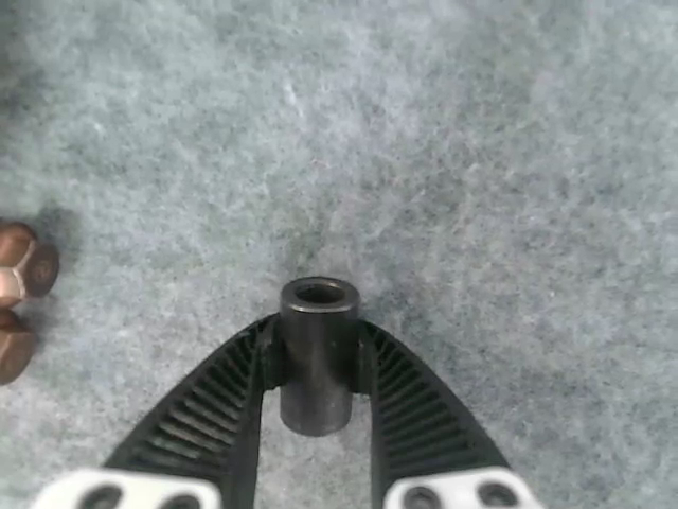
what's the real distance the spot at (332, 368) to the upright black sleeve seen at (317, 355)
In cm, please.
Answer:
The distance is about 0.5 centimeters.
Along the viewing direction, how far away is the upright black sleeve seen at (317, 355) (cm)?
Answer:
Maybe 11.0 centimeters.
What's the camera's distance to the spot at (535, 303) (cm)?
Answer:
Depth: 13.0 centimeters.
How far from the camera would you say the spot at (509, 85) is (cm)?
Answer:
Depth: 12.1 centimeters.
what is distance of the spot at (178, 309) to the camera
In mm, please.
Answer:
It's about 127 millimeters away.
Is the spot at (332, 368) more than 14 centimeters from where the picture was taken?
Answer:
No.
